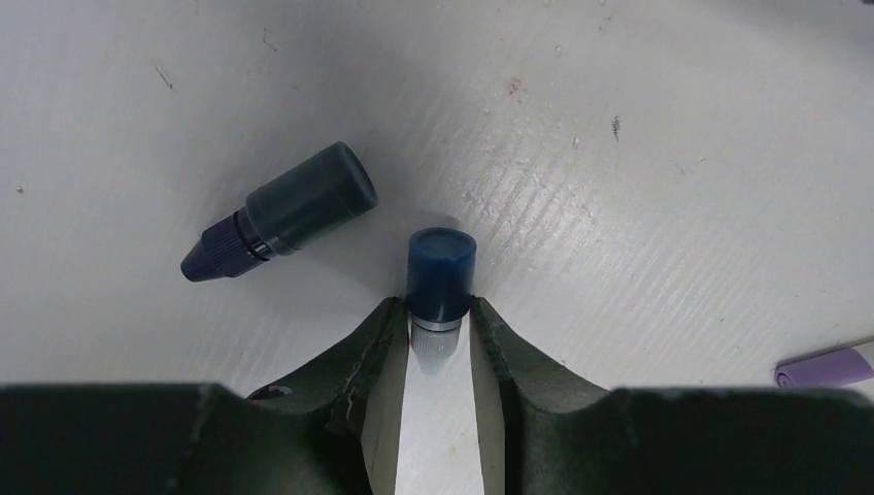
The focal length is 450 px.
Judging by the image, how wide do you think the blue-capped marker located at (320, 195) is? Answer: 19mm.
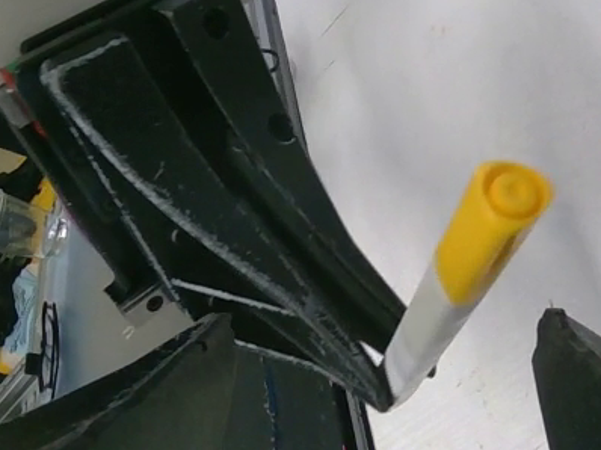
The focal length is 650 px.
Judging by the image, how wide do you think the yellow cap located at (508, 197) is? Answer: 11mm.
